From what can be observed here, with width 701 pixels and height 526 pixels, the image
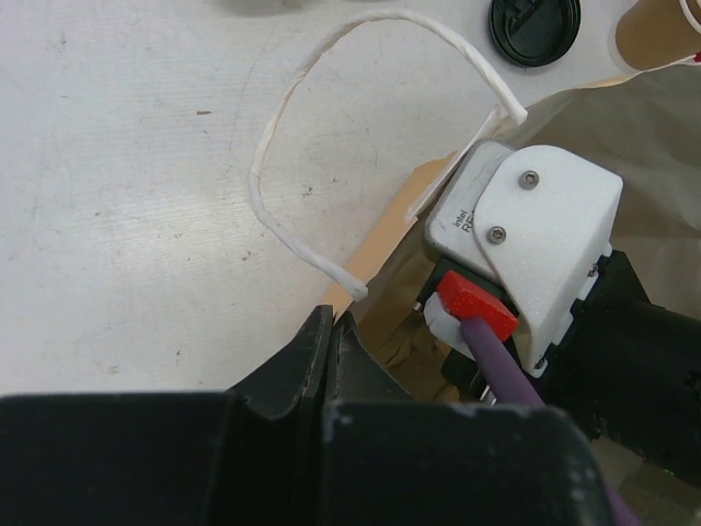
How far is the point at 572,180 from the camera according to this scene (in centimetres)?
12.2

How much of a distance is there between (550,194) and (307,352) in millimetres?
81

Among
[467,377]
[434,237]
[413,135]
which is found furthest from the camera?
[413,135]

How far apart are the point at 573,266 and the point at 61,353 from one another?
38.0cm

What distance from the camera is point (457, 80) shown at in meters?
0.415

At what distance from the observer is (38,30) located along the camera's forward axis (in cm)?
34.8

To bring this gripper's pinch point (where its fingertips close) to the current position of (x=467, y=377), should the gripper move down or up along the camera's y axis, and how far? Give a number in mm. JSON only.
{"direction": "down", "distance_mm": 26}

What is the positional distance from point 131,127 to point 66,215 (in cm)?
9.0

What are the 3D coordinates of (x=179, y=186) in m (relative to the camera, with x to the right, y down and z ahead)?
(-0.144, -0.069, 0.366)

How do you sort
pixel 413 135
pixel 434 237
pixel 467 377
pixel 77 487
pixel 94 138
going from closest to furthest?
pixel 77 487 < pixel 434 237 < pixel 467 377 < pixel 94 138 < pixel 413 135

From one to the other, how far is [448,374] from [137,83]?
0.350 m

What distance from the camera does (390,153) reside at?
15.81 inches

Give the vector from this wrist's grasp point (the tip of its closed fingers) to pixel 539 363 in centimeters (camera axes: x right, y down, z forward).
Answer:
(7.4, 1.7, 0.6)

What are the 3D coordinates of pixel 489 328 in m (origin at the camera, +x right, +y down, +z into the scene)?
(0.036, 0.015, 0.110)

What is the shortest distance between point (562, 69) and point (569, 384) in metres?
0.390

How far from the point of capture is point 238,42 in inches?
14.86

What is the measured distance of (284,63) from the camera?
38.5 cm

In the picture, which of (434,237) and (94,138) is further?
(94,138)

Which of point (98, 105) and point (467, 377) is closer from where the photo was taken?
point (467, 377)

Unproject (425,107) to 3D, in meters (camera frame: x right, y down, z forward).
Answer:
(0.074, -0.152, 0.409)

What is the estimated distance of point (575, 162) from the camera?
0.122m

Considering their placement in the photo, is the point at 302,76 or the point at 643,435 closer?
the point at 643,435

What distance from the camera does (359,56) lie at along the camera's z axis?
0.398m

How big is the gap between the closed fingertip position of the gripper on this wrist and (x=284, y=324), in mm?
239

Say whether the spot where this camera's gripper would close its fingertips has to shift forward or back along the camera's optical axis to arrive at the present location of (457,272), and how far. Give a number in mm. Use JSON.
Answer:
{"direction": "back", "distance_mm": 20}

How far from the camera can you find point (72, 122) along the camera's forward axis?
352 millimetres

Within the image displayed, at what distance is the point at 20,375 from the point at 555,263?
400 millimetres
